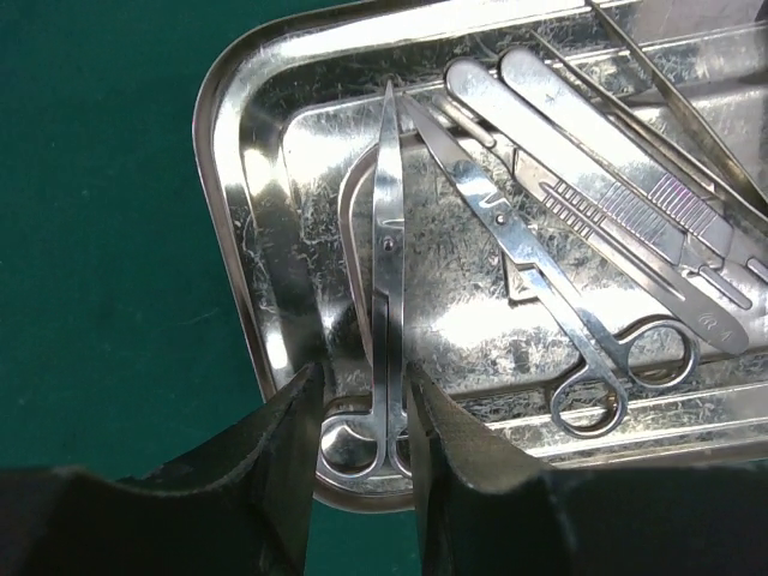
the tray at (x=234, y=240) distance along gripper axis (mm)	32
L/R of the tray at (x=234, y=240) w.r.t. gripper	left
